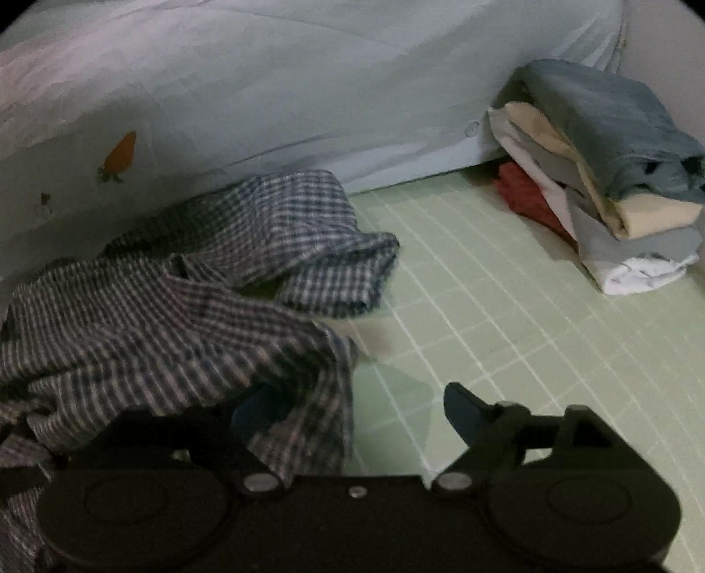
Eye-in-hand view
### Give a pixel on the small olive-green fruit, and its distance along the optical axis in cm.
Not visible.

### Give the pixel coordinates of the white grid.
507,334

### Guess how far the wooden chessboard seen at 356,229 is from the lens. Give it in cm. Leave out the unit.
Wooden chessboard not found.

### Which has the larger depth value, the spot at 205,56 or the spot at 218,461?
spot at 205,56

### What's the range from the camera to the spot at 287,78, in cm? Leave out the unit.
26.0

